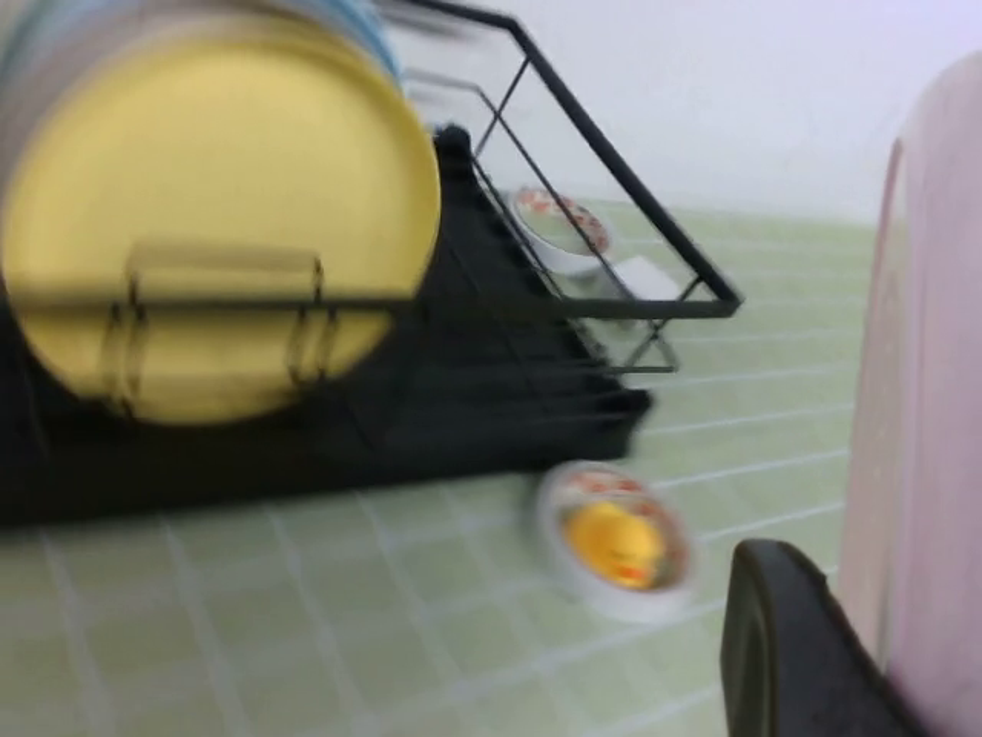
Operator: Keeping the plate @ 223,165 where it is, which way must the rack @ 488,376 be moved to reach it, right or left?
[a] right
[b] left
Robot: [b] left
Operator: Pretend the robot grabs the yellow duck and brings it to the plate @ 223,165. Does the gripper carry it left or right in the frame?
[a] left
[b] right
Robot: [a] left
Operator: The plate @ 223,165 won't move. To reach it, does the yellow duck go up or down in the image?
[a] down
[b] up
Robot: [b] up
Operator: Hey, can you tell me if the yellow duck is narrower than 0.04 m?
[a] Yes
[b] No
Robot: [b] No
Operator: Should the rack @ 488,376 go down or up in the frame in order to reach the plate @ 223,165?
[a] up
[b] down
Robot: [a] up
